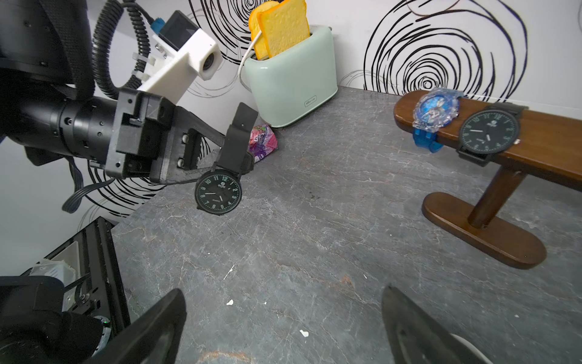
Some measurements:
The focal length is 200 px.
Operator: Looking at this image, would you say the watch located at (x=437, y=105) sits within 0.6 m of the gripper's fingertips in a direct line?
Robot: Yes.
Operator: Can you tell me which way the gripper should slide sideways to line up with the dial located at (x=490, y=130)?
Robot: Right.
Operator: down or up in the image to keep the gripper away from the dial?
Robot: Down.
